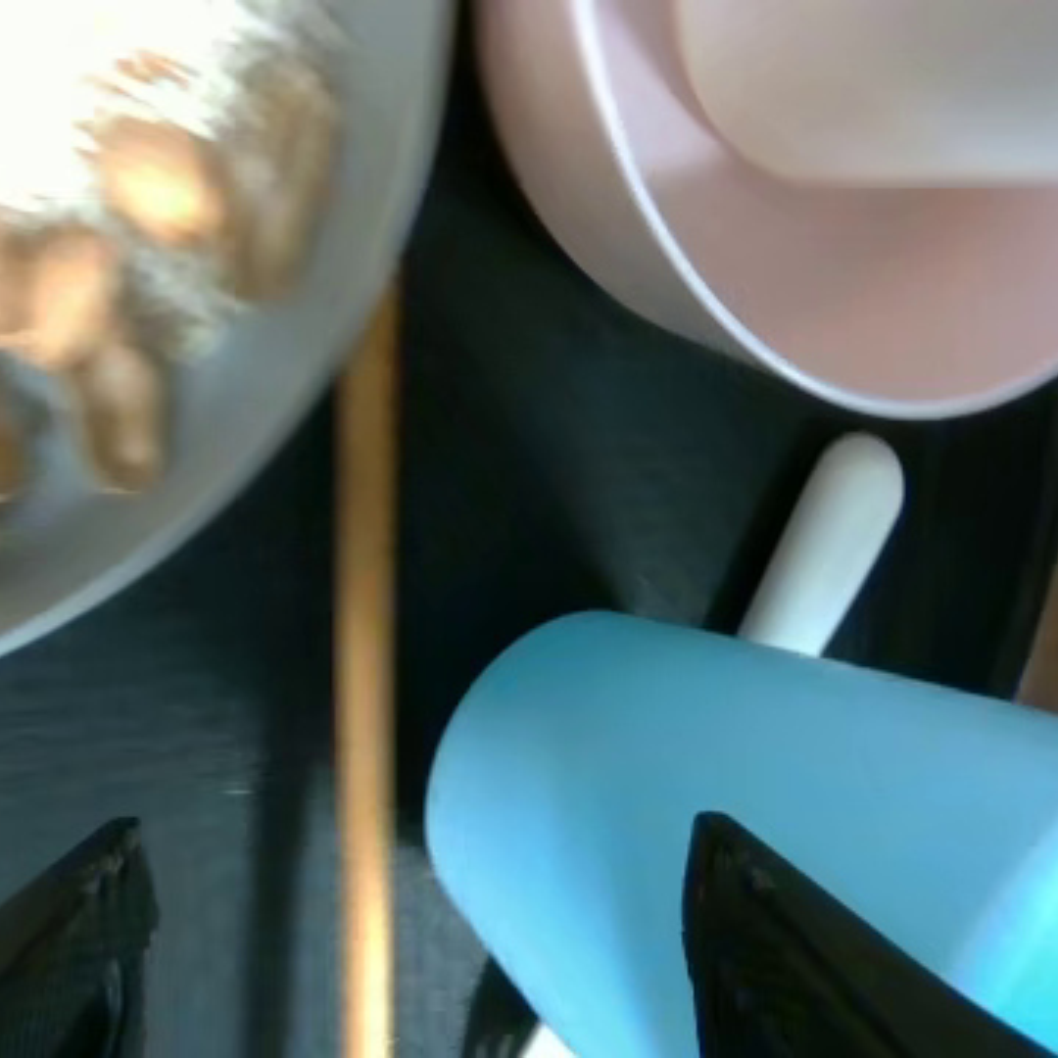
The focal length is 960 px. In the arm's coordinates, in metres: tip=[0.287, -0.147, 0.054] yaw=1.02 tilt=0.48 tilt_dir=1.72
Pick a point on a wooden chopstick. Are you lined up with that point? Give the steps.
Wooden chopstick: at (360, 648)
Spot straight below the gripper: (272, 682)
Error right in the picture ≈ 0.011 m
Error up in the picture ≈ 0.008 m
Picture right, in the arm's axes = (cos(yaw), sin(yaw)) = (cos(1.02), sin(1.02)) = (0.523, 0.852)
Picture up, in the arm's axes = (-sin(yaw), cos(yaw)) = (-0.852, 0.523)
Move = error right · picture right + error up · picture up = 0.011 · (0.523, 0.852) + 0.008 · (-0.852, 0.523) = (-0.001, 0.014) m
Target = tip + move = (0.287, -0.147) + (-0.001, 0.014) = (0.286, -0.133) m
Distance to move = √((-0.001)² + 0.014²) = 0.014 m
Lined up (within 0.02 m)? 0.014 < 0.02, so yes
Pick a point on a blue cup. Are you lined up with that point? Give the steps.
Blue cup: at (806, 824)
Spot straight below the gripper: (272, 682)
Error right in the picture ≈ 0.041 m
Error up in the picture ≈ 0.002 m
Picture right, in the arm's axes = (cos(yaw), sin(yaw)) = (cos(1.02), sin(1.02)) = (0.523, 0.852)
Picture up, in the arm's axes = (-sin(yaw), cos(yaw)) = (-0.852, 0.523)
Move = error right · picture right + error up · picture up = 0.041 · (0.523, 0.852) + 0.002 · (-0.852, 0.523) = (0.020, 0.036) m
Target = tip + move = (0.287, -0.147) + (0.020, 0.036) = (0.307, -0.111) m
Distance to move = √(0.020² + 0.036²) = 0.041 m
Lined up (within 0.02 m)? 0.041 ≥ 0.02, so no
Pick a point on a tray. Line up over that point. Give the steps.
Tray: at (424, 956)
Spot straight below the gripper: (272, 682)
Error right in the picture ≈ 0.028 m
Error up in the picture ≈ -0.055 m
Picture right, in the arm's axes = (cos(yaw), sin(yaw)) = (cos(1.02), sin(1.02)) = (0.523, 0.852)
Picture up, in the arm's axes = (-sin(yaw), cos(yaw)) = (-0.852, 0.523)
Move = error right · picture right + error up · picture up = 0.028 · (0.523, 0.852) + (-0.055) · (-0.852, 0.523) = (0.062, -0.005) m
Target = tip + move = (0.287, -0.147) + (0.062, -0.005) = (0.349, -0.152) m
Distance to move = √(0.062² + (-0.005)²) = 0.062 m
Lined up to begin with (within 0.02 m)? 0.062 ≥ 0.02, so no
